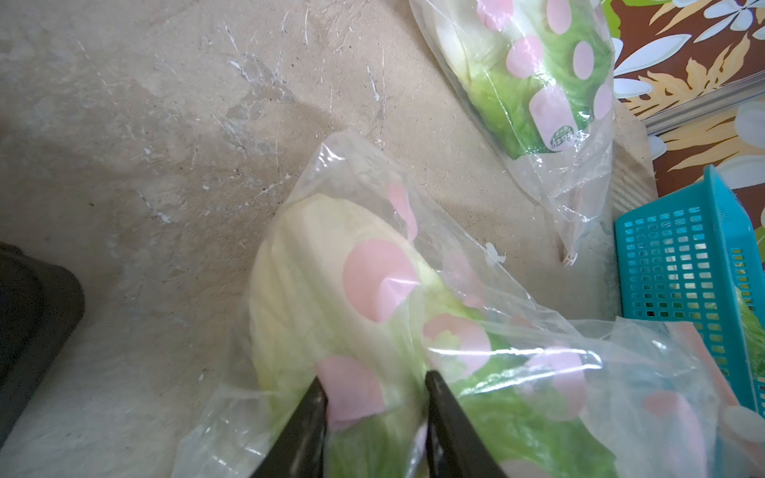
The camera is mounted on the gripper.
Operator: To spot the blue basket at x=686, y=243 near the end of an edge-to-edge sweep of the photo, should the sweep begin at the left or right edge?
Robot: left
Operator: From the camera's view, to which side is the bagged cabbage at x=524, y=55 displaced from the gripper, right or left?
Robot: right
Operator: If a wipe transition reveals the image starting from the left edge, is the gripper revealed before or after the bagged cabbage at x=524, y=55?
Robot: before
